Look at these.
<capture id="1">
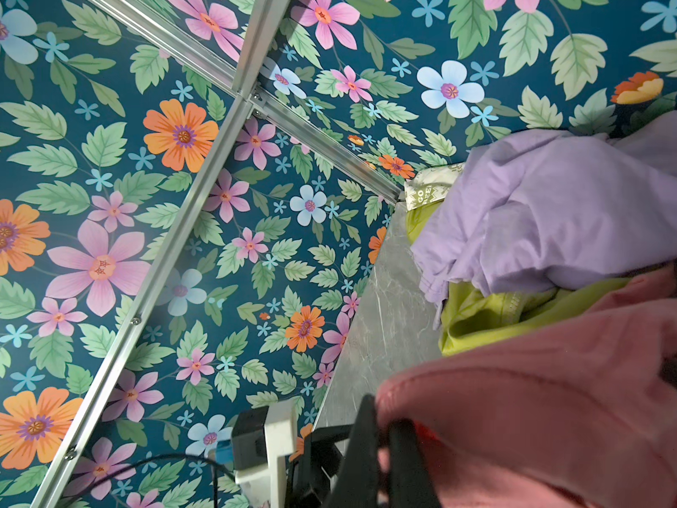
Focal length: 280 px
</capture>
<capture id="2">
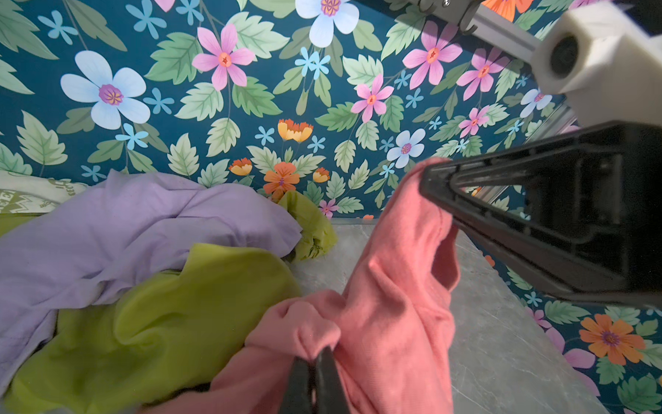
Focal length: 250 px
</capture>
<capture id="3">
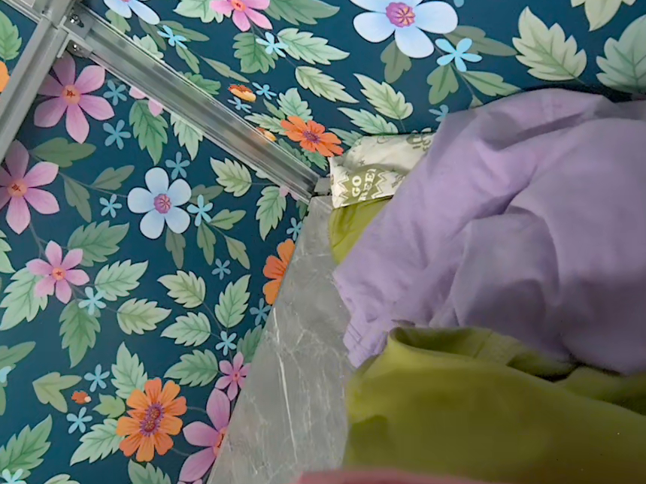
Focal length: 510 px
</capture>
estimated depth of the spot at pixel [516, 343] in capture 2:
534 millimetres.
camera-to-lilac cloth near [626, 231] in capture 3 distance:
266 millimetres.
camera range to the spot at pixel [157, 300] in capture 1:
590 millimetres.
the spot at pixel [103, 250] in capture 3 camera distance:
633 millimetres.
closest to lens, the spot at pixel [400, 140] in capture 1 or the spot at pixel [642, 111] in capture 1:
The spot at pixel [642, 111] in capture 1.
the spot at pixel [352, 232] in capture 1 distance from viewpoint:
741 millimetres.
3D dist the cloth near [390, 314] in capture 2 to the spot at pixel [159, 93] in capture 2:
376 millimetres.
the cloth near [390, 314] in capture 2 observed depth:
107 millimetres.
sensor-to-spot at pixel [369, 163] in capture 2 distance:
522 millimetres.
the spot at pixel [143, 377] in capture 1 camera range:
596 millimetres.
